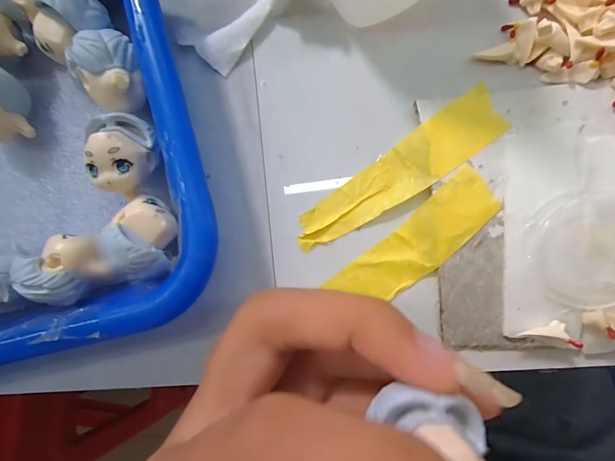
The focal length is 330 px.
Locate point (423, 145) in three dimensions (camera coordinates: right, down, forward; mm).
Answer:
(42, -31, 124)

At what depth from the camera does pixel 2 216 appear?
13.3 cm

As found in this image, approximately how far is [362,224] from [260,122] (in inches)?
2.28

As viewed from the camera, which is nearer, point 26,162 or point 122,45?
point 122,45

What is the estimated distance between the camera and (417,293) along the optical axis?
4.86 inches

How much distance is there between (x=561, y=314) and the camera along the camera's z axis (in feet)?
0.373

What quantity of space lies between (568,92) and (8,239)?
21.2cm

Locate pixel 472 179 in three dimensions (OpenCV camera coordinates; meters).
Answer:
(0.058, -0.018, 0.121)

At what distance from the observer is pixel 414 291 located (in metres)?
0.123

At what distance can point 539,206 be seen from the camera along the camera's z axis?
116 millimetres

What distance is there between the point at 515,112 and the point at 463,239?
0.048 metres

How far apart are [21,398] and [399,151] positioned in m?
0.539

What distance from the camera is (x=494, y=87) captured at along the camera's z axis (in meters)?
0.125

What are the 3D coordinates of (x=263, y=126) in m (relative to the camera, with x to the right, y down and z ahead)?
(-0.018, -0.042, 0.135)

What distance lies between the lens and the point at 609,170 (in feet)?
0.377

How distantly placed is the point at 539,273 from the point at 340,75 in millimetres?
102

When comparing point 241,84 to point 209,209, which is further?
point 241,84

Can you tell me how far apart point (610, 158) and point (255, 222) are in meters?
0.122

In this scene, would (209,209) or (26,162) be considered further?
(26,162)

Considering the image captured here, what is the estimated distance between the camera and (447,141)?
12.3cm

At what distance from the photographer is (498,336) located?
11.8cm
